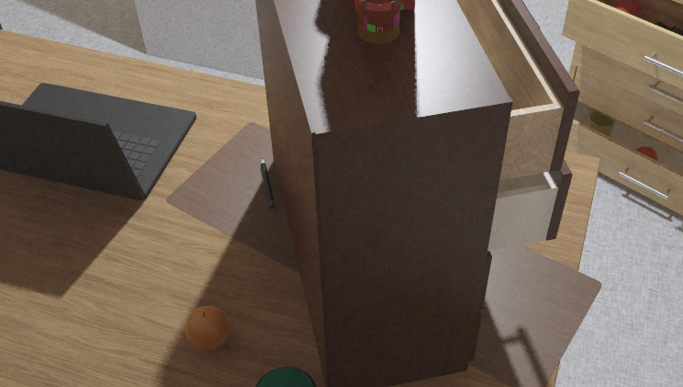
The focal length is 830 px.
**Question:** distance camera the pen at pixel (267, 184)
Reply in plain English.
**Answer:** The pen at pixel (267, 184) sits about 139 cm away.

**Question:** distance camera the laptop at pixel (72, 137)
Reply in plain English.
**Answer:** The laptop at pixel (72, 137) sits about 126 cm away.

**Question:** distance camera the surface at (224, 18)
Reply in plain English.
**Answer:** The surface at (224, 18) sits about 259 cm away.

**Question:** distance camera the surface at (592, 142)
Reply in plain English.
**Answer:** The surface at (592, 142) sits about 233 cm away.

